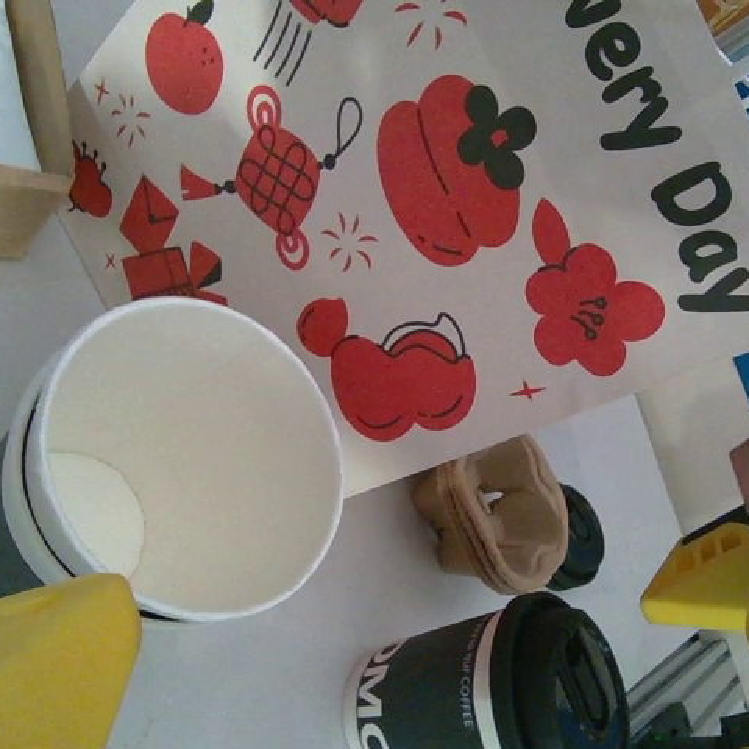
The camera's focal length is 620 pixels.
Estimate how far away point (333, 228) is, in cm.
21.7
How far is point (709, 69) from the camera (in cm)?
15.0
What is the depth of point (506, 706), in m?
0.236
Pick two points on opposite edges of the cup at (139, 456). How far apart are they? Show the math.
Physical span ≈ 8.8 cm
Endpoints: (2, 443), (340, 476)
Span in pixels = √((340 − 2)² + (476 − 443)²) = 340 px
